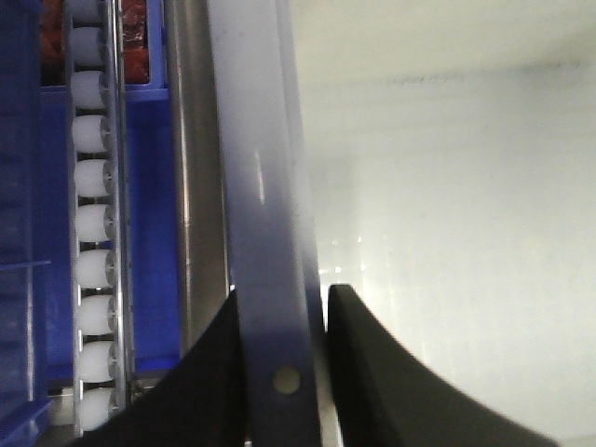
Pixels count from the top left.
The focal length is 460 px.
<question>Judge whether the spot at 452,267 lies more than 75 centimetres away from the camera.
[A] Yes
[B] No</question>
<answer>[B]</answer>
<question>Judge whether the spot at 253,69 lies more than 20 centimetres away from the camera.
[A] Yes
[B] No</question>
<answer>[B]</answer>
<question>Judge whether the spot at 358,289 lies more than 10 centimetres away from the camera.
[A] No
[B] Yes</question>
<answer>[B]</answer>
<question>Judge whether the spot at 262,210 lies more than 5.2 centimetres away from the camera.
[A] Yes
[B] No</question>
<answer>[A]</answer>
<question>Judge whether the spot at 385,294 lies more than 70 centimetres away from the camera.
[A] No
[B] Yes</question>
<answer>[A]</answer>
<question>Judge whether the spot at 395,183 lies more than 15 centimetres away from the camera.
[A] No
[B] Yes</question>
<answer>[B]</answer>
